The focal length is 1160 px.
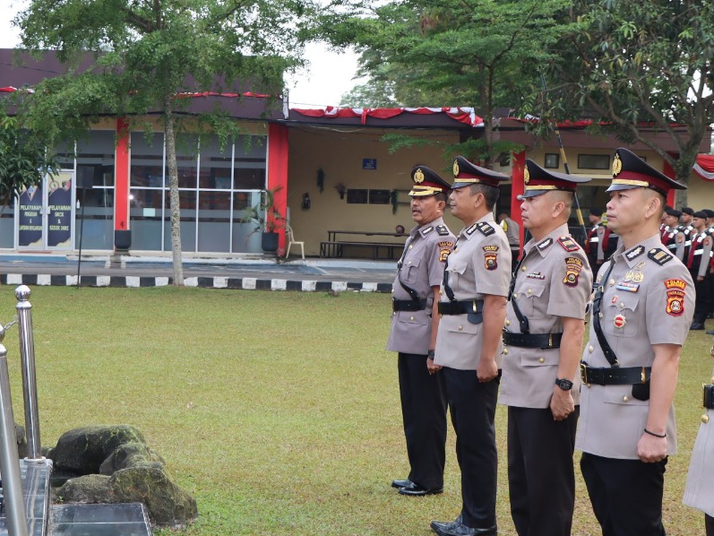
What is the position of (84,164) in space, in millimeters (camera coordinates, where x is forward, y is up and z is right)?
(28707, 2589, -6796)

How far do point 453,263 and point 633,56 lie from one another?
17.0 metres

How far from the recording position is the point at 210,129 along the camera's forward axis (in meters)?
23.2

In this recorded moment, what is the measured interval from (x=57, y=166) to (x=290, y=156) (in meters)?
9.92

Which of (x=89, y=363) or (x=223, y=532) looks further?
(x=89, y=363)

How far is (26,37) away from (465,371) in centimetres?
1695

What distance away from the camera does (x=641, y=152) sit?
27575mm

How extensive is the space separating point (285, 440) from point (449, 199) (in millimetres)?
2432

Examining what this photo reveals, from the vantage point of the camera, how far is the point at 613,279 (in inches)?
184

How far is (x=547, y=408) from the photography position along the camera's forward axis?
17.2 ft

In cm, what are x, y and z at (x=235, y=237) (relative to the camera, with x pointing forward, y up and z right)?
(3015, 78, -318)

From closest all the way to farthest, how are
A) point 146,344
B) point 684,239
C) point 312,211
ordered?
point 146,344 → point 684,239 → point 312,211

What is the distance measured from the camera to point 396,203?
3315 centimetres

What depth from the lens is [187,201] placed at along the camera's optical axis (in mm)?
29717

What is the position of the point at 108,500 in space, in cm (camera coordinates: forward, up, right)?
(592, -121, -130)

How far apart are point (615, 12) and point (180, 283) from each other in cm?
938

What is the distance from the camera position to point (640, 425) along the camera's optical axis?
449 centimetres

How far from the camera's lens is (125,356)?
1222cm

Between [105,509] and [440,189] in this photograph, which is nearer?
[105,509]

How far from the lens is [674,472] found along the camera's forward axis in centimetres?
792

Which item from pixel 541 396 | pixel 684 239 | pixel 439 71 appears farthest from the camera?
pixel 439 71

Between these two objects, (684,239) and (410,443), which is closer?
(410,443)

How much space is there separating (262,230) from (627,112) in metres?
10.1
